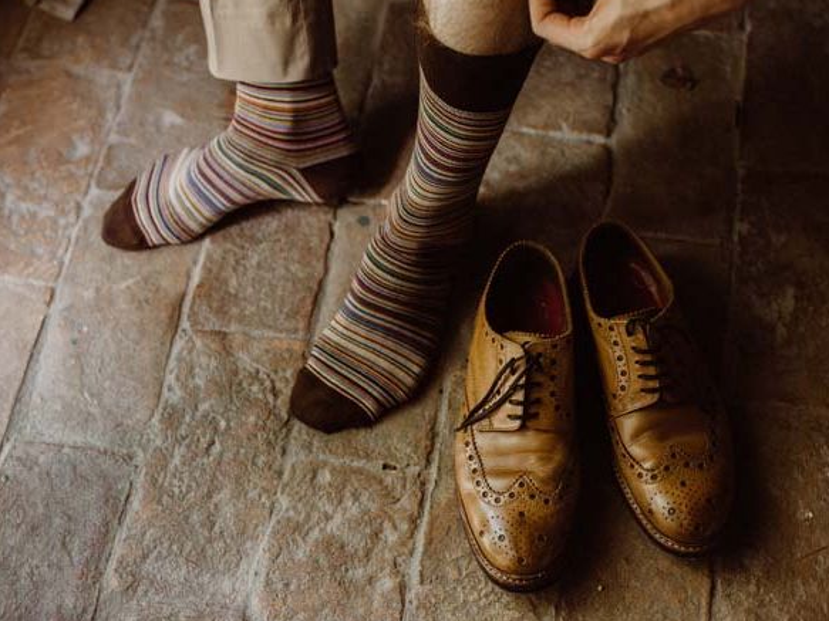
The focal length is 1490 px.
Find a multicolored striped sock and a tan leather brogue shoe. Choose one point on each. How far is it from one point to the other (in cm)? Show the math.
Multicolored striped sock: at (407, 267), depth: about 116.3 cm
Tan leather brogue shoe: at (518, 424), depth: about 108.8 cm
Difference in the image plane: about 13.6 cm
Depth difference = 116.3 - 108.8 = 7.5 cm
Total distance = sqrt(difference in the image plane^2 + depth difference^2) = sqrt(13.6^2 + 7.5^2) = 15.5 cm
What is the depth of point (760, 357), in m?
1.176
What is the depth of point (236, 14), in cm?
114.2
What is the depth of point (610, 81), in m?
1.333
